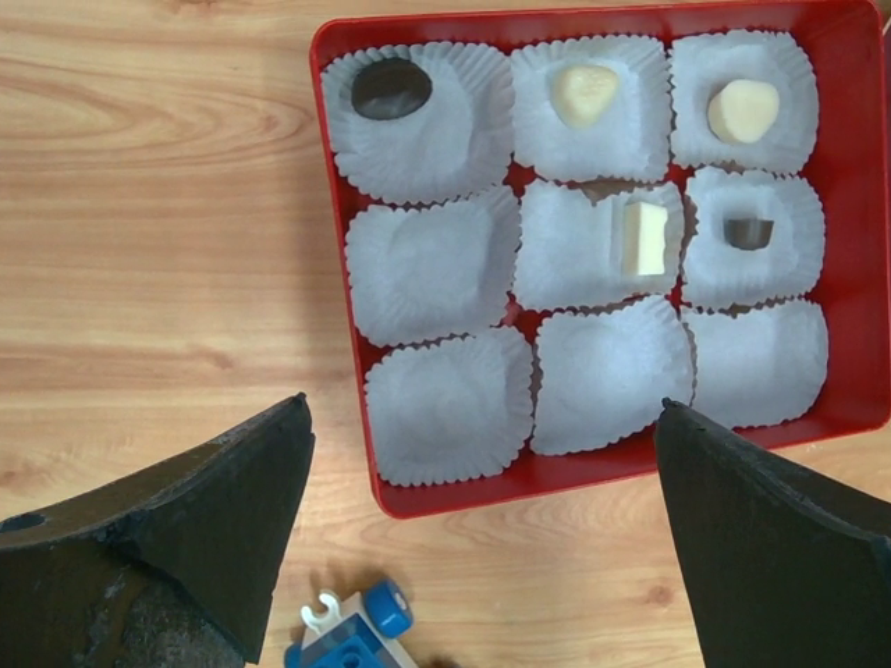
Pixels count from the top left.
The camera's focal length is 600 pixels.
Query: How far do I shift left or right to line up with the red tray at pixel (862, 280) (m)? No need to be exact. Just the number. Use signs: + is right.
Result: 0.19
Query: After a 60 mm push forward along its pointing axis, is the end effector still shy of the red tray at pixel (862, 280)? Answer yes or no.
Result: yes
